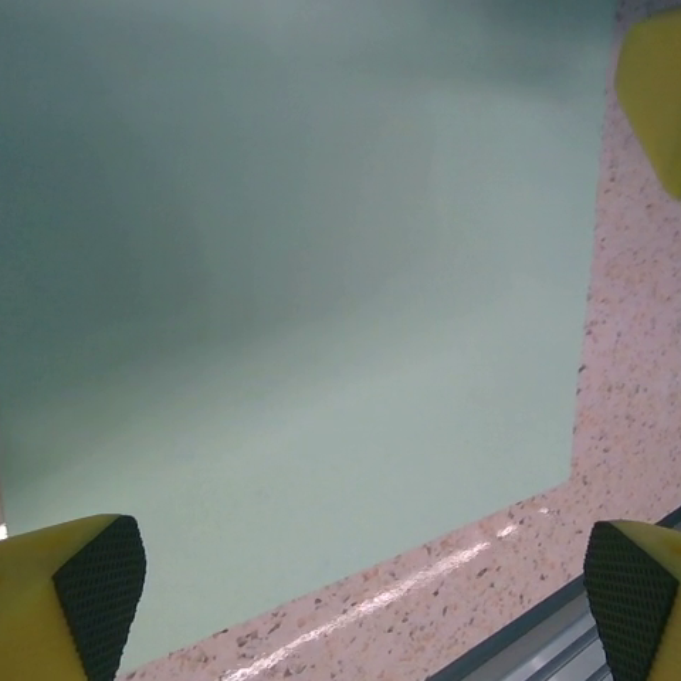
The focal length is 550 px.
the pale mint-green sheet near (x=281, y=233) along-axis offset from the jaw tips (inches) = 2.3
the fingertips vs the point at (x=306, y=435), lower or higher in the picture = lower
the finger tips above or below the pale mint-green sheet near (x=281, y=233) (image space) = below
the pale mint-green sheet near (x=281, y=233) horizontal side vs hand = left
